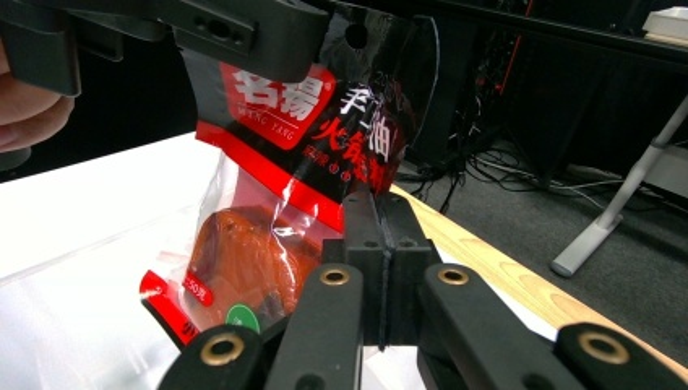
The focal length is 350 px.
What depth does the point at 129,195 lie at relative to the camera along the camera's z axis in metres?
0.34

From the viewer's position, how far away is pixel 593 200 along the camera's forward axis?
5.011ft

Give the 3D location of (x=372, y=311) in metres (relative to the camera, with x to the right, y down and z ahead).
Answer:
(0.006, 0.025, 0.076)

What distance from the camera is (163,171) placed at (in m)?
0.37

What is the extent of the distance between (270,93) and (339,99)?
37 millimetres

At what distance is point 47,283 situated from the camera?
156 millimetres

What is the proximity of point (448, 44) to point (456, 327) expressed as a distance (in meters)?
1.48

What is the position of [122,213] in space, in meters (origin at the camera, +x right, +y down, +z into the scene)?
(-0.198, 0.017, 0.315)

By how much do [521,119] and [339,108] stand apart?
5.973 ft

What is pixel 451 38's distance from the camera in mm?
1338

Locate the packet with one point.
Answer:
[260, 236]

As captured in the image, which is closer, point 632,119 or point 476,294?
point 476,294

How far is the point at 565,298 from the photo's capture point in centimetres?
30.0

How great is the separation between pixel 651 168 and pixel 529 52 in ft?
2.37

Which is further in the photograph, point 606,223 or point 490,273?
point 606,223

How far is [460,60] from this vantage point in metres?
1.35

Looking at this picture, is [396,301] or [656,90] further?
[656,90]

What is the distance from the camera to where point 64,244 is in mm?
281
